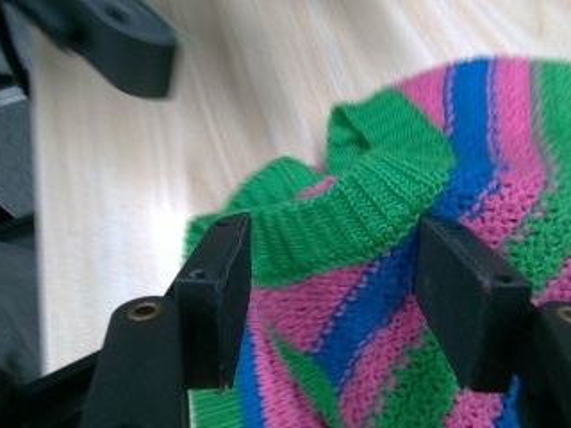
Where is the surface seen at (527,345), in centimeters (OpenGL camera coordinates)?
(4.1, -2.2, -6.5)

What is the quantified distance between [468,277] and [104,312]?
134 mm

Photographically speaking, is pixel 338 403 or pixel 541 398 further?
pixel 338 403

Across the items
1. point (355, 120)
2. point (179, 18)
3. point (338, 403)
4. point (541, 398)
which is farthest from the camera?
point (179, 18)

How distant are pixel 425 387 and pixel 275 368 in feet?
0.14

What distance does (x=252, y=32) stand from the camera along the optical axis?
19.9cm

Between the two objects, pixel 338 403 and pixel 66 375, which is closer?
pixel 66 375

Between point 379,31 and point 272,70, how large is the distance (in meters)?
0.06

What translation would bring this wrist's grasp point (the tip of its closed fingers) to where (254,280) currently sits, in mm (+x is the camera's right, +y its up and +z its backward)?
(-21, -11, -1)

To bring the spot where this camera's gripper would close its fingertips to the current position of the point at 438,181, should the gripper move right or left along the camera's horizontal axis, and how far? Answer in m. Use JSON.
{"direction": "right", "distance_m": 0.026}

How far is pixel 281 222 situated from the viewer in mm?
105

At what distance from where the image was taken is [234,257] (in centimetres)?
8.1

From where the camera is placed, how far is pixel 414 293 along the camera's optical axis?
0.315 feet

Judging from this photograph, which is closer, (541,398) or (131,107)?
(541,398)

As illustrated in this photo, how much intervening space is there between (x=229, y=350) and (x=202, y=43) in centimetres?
17.3

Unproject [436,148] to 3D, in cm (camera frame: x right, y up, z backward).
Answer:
(5.0, 2.2, -12.8)

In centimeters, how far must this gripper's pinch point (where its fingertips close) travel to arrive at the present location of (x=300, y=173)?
2.7

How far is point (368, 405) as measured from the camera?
0.11 metres

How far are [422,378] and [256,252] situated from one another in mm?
54

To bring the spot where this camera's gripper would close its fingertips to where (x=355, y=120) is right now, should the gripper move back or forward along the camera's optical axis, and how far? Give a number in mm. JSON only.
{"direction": "forward", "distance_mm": 22}

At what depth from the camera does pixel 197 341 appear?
0.07 metres

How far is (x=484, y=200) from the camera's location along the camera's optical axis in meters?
0.10

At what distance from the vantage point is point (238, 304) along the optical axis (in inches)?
3.31

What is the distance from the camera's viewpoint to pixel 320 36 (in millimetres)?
191

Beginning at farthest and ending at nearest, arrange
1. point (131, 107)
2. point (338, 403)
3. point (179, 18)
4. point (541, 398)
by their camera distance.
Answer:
1. point (179, 18)
2. point (131, 107)
3. point (338, 403)
4. point (541, 398)

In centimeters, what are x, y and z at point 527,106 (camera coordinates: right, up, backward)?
(8.1, 3.6, -12.8)

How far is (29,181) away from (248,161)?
113.2 centimetres
